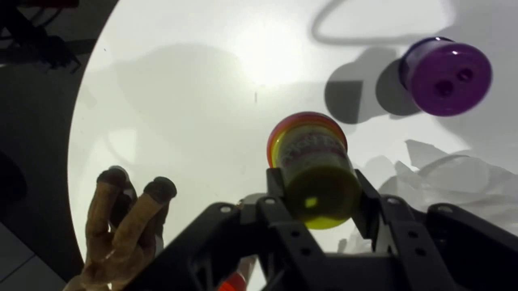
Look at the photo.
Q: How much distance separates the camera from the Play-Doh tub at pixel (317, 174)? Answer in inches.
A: 6 inches
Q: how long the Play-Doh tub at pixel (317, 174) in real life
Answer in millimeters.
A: 72 millimeters
